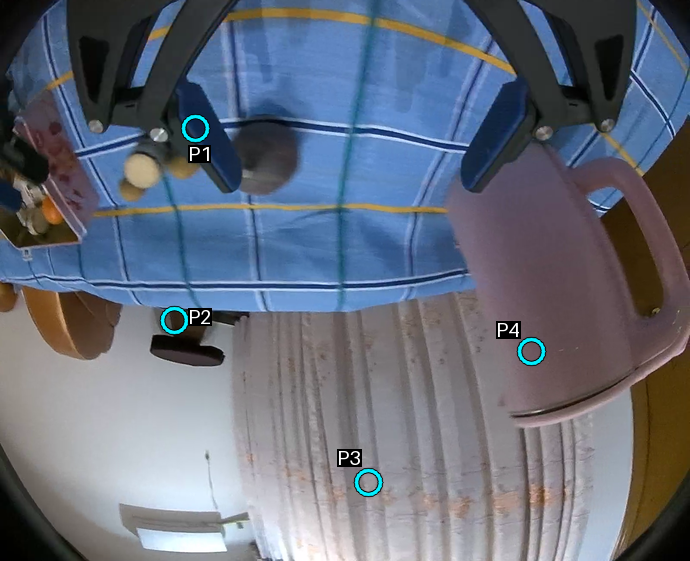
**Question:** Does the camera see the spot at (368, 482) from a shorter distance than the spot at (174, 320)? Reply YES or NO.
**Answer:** YES

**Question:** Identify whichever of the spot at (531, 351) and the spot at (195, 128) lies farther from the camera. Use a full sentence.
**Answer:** Between the spot at (531, 351) and the spot at (195, 128), the more distant from the lens is the spot at (531, 351).

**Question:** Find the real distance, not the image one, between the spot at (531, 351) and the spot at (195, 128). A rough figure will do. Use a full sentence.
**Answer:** Going straight from the spot at (531, 351) to the spot at (195, 128) covers 210 millimetres.

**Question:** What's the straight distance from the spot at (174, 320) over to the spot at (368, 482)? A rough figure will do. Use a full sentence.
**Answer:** The vector from the spot at (174, 320) to the spot at (368, 482) has a length of 1723 millimetres.

